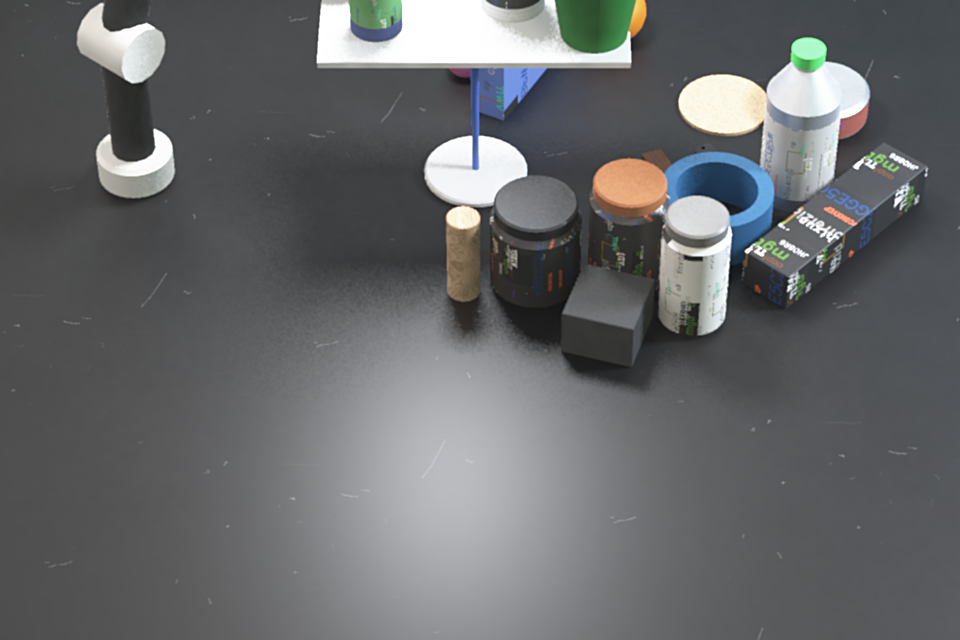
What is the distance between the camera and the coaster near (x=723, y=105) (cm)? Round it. approx. 267cm
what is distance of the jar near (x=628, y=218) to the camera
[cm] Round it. approx. 241cm
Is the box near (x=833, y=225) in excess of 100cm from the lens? yes
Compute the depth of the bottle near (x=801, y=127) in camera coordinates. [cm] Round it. approx. 250cm
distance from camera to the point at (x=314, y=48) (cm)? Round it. approx. 275cm
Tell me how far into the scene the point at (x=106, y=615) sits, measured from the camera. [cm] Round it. approx. 223cm
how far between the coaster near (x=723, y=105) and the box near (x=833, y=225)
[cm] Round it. approx. 23cm
